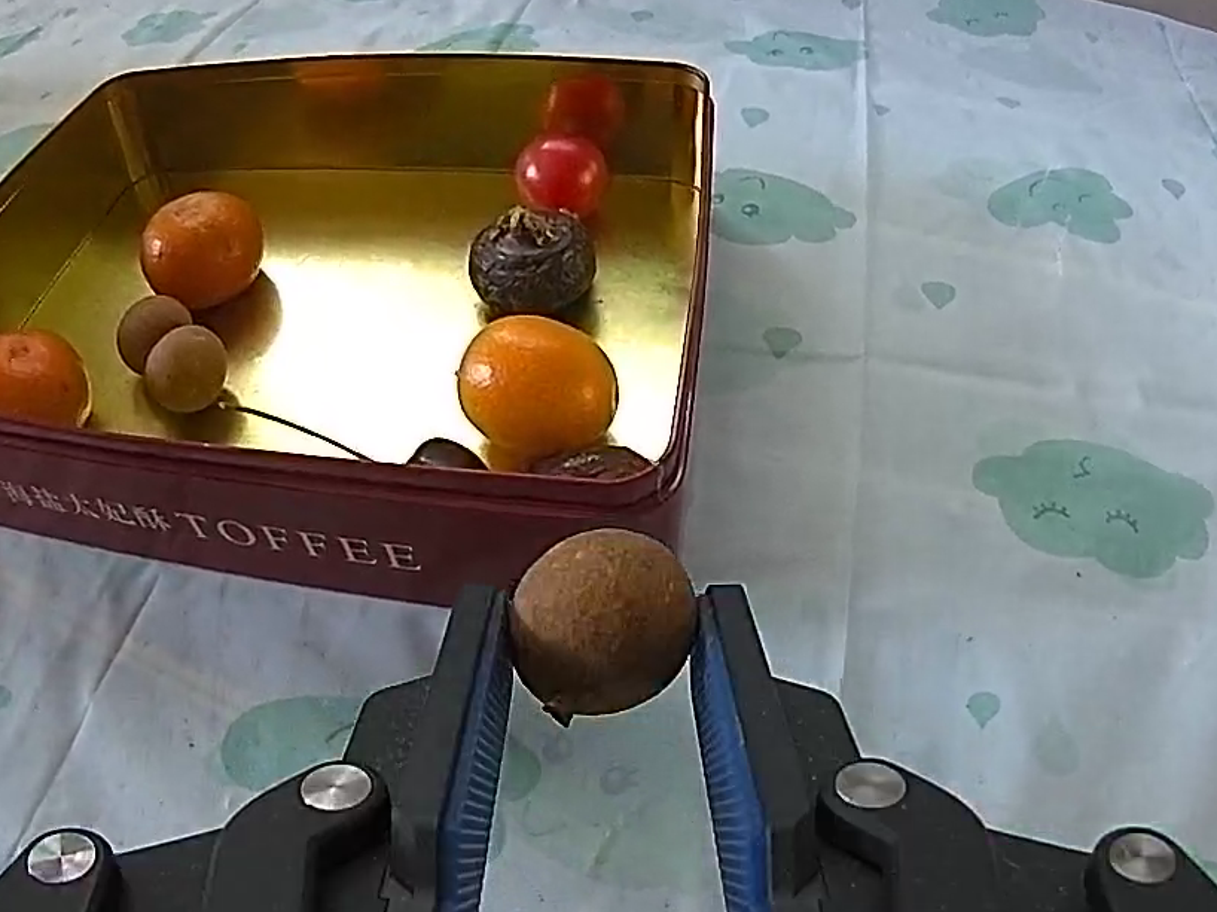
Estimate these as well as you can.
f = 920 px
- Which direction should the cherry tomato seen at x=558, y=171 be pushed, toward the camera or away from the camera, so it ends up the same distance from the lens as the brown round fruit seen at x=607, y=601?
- toward the camera
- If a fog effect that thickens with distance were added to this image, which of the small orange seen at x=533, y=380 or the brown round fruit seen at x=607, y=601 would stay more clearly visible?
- the brown round fruit
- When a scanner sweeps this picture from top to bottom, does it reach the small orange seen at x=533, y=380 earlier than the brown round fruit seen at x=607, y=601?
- yes
